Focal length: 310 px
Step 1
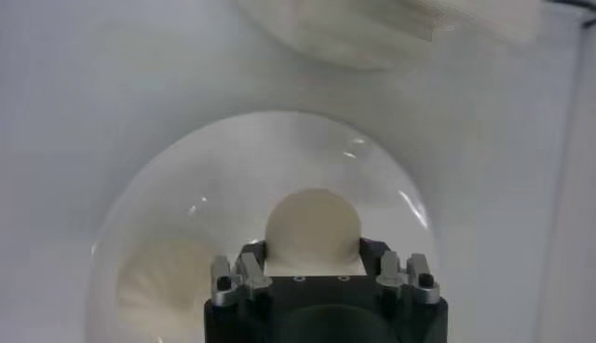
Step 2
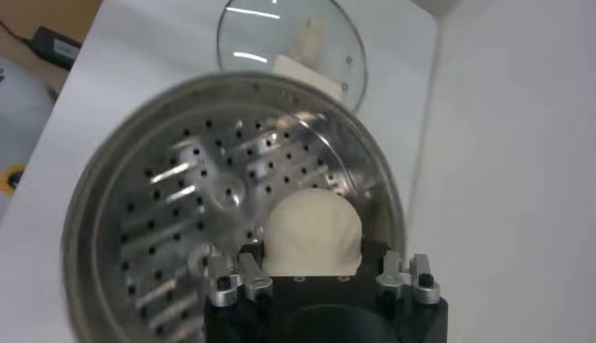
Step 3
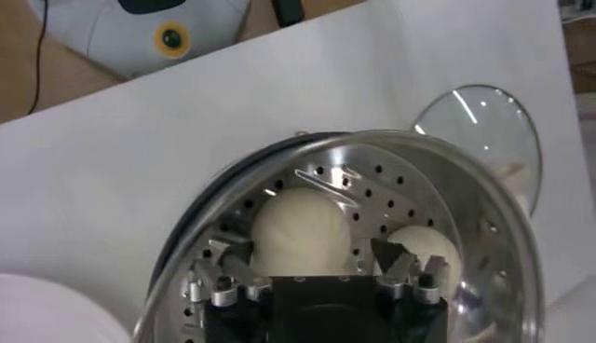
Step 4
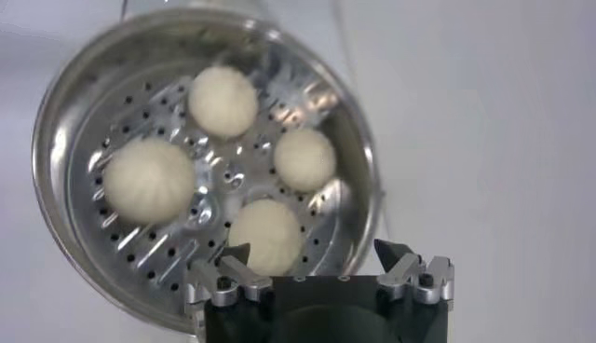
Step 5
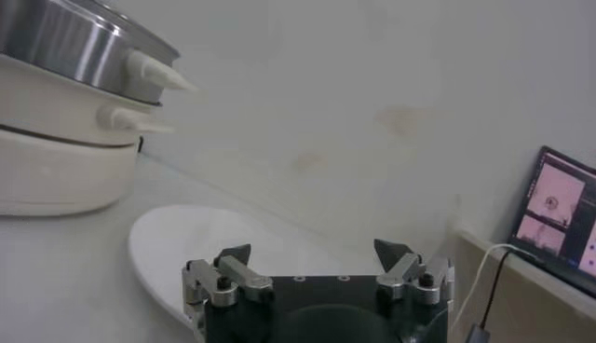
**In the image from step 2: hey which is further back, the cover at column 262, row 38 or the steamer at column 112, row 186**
The cover

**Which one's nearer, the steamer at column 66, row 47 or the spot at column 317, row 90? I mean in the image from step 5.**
The steamer at column 66, row 47

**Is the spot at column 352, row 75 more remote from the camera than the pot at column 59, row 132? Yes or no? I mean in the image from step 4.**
Yes

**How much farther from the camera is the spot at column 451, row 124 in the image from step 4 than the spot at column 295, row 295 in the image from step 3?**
32.9cm

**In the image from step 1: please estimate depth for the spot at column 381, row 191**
29.6cm

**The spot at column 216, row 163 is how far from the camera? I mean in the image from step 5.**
70.3cm

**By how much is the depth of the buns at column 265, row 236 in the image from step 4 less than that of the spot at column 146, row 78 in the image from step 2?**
18.2cm

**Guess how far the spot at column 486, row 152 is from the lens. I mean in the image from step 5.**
71.4cm

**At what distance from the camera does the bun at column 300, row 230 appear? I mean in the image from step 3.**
23.2cm

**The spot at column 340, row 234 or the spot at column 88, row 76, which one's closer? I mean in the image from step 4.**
The spot at column 88, row 76

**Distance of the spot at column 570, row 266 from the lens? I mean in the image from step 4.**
35.8cm

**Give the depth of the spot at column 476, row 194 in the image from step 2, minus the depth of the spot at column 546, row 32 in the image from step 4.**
12.9cm

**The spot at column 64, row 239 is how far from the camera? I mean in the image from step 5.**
30.4cm

